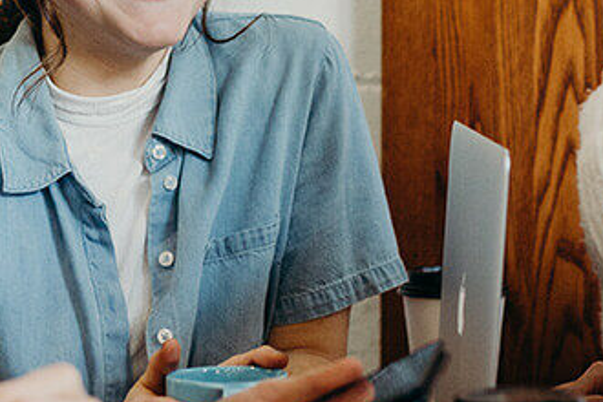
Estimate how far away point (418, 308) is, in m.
1.45
